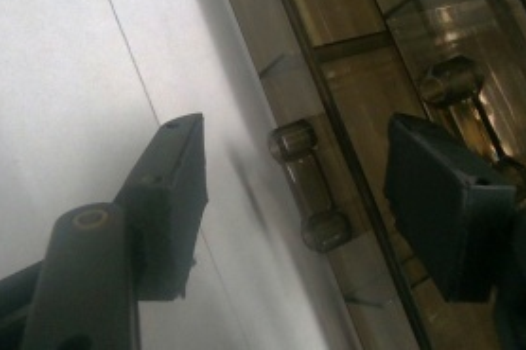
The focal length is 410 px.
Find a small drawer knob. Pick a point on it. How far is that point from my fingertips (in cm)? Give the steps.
Where the fingertips would meet: at (292, 146), depth ~ 11.2 cm
Small drawer knob: at (305, 171), depth ~ 11.0 cm
Forward = object depth - fingertip depth = 11.0 - 11.2 = -0.2 cm
Right of the fingertips ~ 0.3 cm
Down from the fingertips ~ 0.7 cm
Distance = sqrt(forward**2 + right**2 + down**2) = sqrt((-0.2)**2 + 0.3**2 + 0.7**2) = 0.8 cm
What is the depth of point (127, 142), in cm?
11.4
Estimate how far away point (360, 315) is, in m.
0.120
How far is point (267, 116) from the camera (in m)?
0.132
